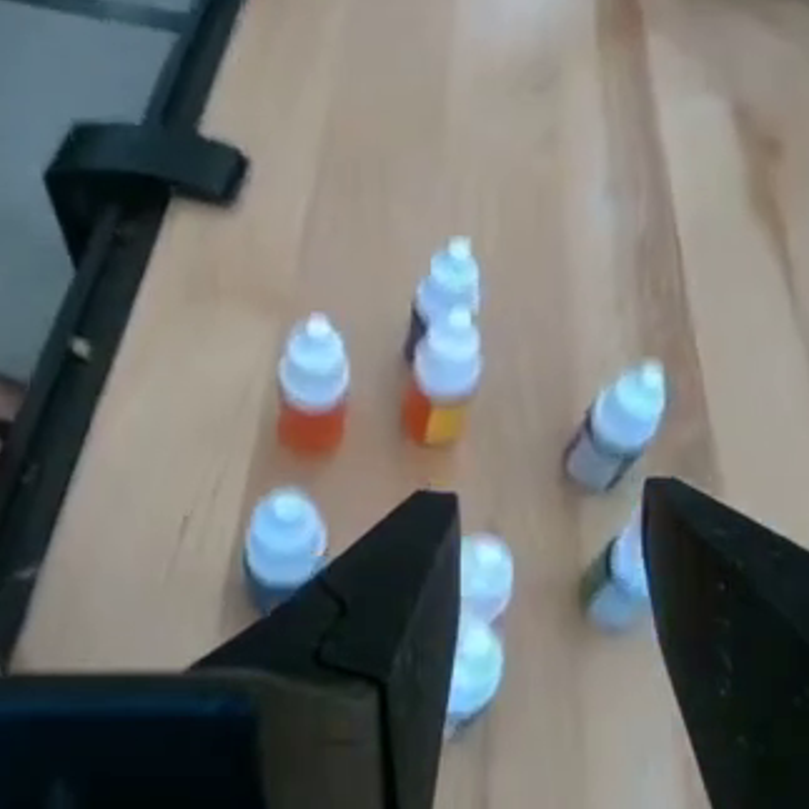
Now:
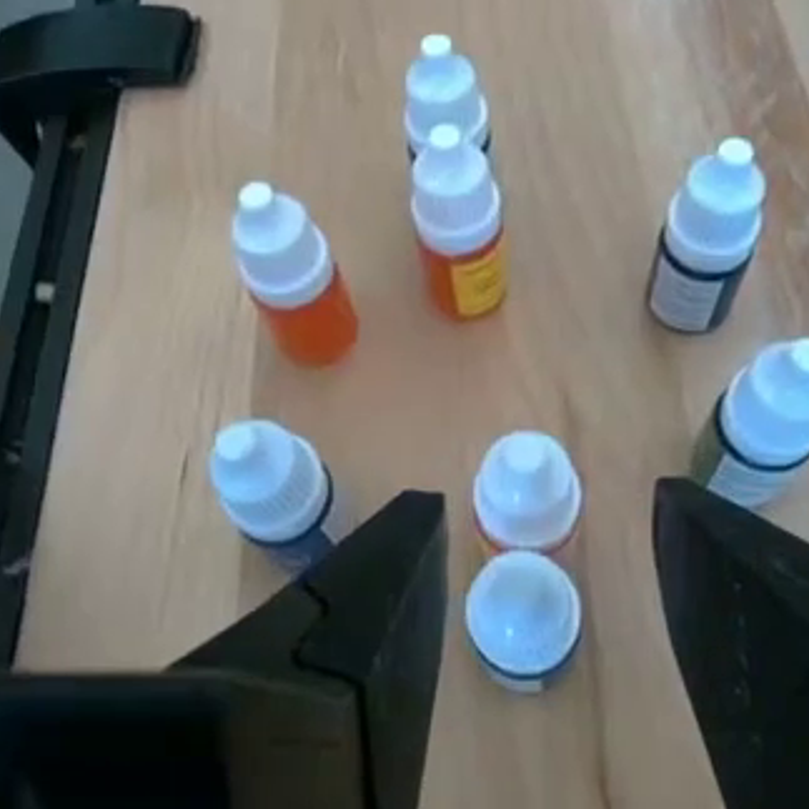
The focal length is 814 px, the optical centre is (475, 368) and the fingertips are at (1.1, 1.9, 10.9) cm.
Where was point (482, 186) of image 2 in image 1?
[472, 357]
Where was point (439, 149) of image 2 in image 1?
[453, 325]
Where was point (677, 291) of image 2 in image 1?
[589, 460]
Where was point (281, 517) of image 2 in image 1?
[295, 569]
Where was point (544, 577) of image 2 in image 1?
[484, 642]
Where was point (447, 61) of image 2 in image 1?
[464, 261]
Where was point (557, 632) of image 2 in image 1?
[486, 684]
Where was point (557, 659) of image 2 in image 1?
[479, 707]
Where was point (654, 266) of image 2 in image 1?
[576, 439]
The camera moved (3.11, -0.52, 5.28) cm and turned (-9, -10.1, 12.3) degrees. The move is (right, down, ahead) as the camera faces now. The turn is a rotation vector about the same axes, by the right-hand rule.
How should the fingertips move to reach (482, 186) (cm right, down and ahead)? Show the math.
In image 1: (472, 357)
Lens distortion: small
Corrected for the turn = (472, 357) rotated by (9, 10.1, -12.3) degrees = (601, 213)
Parallax in x = 601 - 482 = 119 px
Pixels from centre = 601 - 475 = 126 px
Depth = (focal length · move right - pixels from centre · move ahead) / parallax = (814 · 3.11 - 126 · 5.28) / 119 = (2531.54 - 665.28) / 119 = 1866.26 / 119 = 15.7 cm
Right of the camera = (x - centre x) · depth / focal length = (482 - 475) · 15.7 / 814 = 0.1 cm
Down from the camera = (y - centre y) · depth / focal length = (186 - 368) · 15.7 / 814 = -3.5 cm
From the fingertips = (right, down, depth) - fingertips = (0.1, -3.5, 15.7) - (1.1, 1.9, 10.9) = (-1.0, -5.4, 4.8) cm
Would the fingertips close on that exact spot? no
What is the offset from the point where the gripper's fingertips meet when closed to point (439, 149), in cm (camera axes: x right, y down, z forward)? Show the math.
In image 1: (453, 325)
Lens distortion: small
Corrected for the turn = (453, 325) rotated by (9, 10.1, -12.3) degrees = (575, 184)
Parallax in x = 575 - 439 = 136 px
Pixels from centre = 575 - 475 = 100 px
Depth = (focal length · move right - pixels from centre · move ahead) / parallax = (814 · 3.11 - 100 · 5.28) / 136 = (2531.54 - 528) / 136 = 2003.54 / 136 = 14.7 cm
Right of the camera = (x - centre x) · depth / focal length = (439 - 475) · 14.7 / 814 = -0.7 cm
Down from the camera = (y - centre y) · depth / focal length = (149 - 368) · 14.7 / 814 = -4.0 cm
From the fingertips = (right, down, depth) - fingertips = (-0.7, -4.0, 14.7) - (1.1, 1.9, 10.9) = (-1.8, -5.9, 3.8) cm
Would the fingertips close on that exact spot? no
